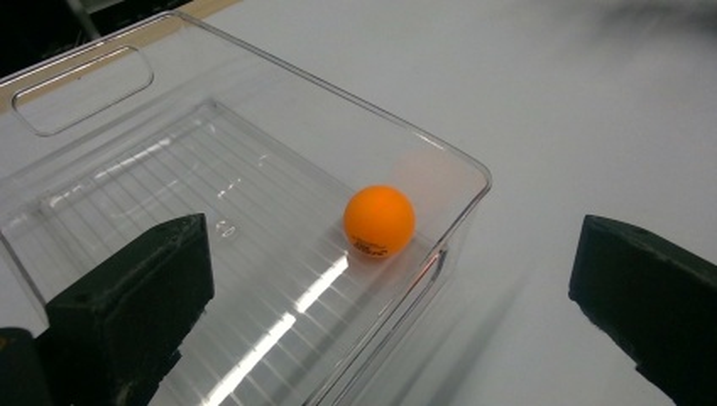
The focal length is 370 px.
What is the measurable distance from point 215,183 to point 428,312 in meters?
0.172

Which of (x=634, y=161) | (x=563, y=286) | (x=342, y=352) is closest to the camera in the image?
(x=342, y=352)

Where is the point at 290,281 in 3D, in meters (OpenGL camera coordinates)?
(-0.041, -0.046, -0.217)

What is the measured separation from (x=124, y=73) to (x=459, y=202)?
340mm

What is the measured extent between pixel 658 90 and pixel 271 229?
346 millimetres

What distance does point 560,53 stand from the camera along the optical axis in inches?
14.01

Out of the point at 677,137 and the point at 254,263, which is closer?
the point at 254,263

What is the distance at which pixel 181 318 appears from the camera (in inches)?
2.90

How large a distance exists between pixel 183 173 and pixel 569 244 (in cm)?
27.0

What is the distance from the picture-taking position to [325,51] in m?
0.369

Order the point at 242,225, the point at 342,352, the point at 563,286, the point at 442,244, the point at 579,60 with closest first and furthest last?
the point at 442,244 → the point at 342,352 → the point at 563,286 → the point at 242,225 → the point at 579,60

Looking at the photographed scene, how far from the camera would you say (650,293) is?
70 mm

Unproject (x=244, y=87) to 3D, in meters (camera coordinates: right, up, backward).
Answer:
(-0.105, 0.107, -0.337)

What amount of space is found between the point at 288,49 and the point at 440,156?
0.203m

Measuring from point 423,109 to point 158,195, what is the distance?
218mm

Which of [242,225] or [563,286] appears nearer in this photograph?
[563,286]

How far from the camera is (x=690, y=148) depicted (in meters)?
0.274

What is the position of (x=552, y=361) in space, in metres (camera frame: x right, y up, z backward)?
(0.100, -0.082, -0.189)

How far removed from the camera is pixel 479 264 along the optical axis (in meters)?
0.224

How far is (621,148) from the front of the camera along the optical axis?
0.909ft

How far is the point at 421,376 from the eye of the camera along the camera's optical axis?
0.615 feet

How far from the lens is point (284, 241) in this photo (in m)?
0.233
